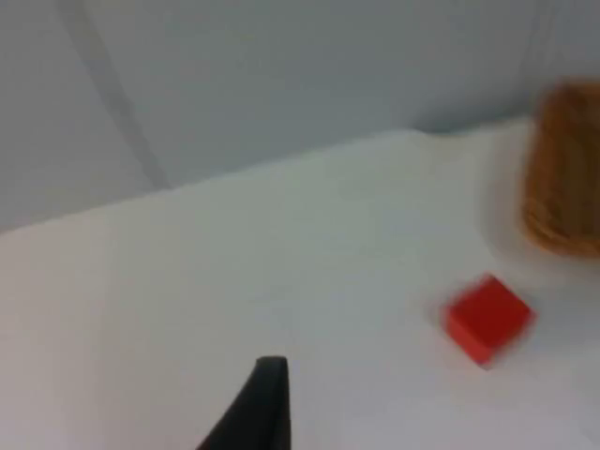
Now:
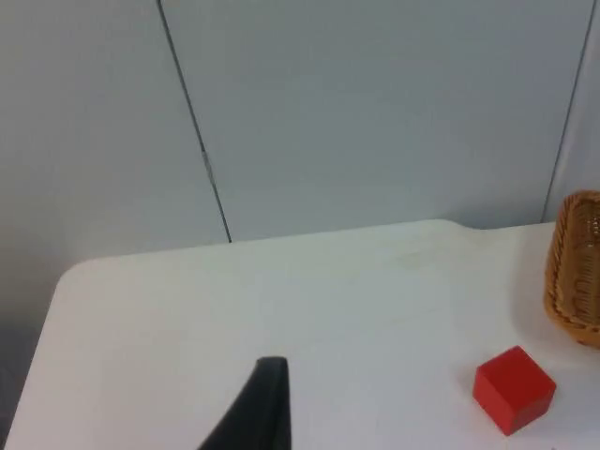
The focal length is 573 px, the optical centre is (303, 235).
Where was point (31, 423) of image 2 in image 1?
out of view
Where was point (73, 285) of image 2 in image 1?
out of view
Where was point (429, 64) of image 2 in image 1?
out of view
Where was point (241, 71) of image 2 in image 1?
out of view
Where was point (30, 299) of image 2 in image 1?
out of view
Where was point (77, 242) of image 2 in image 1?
out of view
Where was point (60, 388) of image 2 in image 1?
out of view
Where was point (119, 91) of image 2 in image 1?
out of view
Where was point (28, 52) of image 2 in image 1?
out of view
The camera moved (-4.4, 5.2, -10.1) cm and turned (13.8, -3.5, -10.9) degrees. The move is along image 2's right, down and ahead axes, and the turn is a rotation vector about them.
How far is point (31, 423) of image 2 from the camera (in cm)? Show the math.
Same point in image 1: out of view, so can't triangulate
Depth by eye ~ 57.4 cm
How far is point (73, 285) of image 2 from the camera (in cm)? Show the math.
Same point in image 1: out of view, so can't triangulate
Depth by eye ~ 70.7 cm
